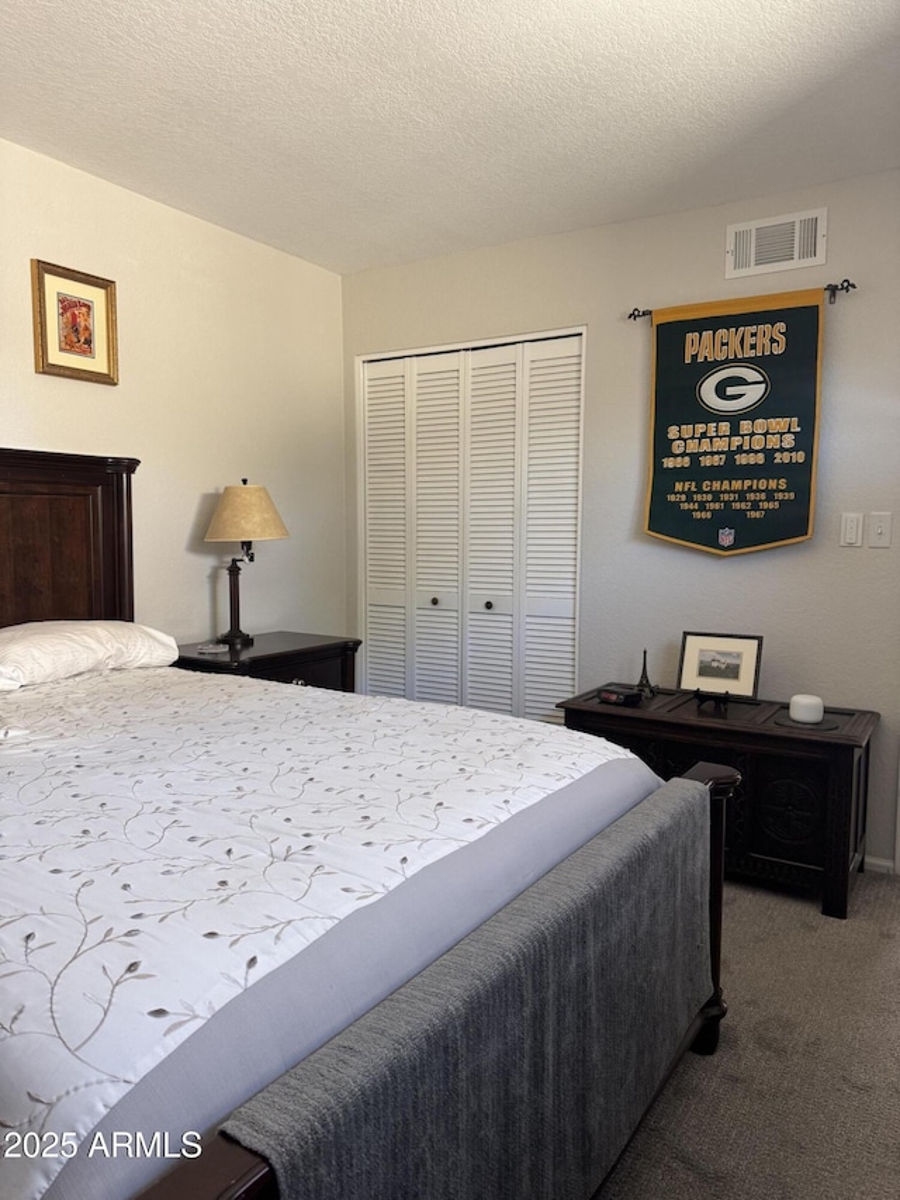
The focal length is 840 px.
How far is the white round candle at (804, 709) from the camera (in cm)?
280.1
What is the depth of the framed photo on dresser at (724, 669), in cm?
319.9
